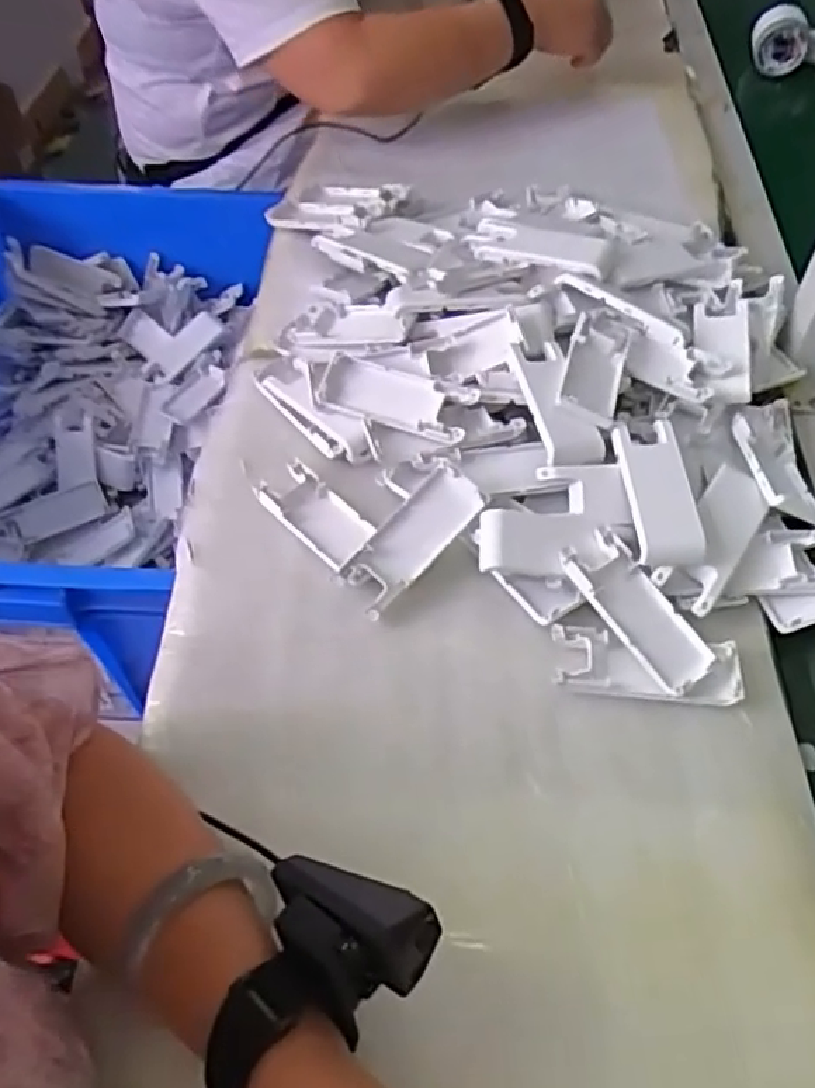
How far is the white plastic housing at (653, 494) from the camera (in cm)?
51.4
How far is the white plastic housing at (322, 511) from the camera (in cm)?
53.9
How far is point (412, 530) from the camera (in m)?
0.505
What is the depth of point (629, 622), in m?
0.478
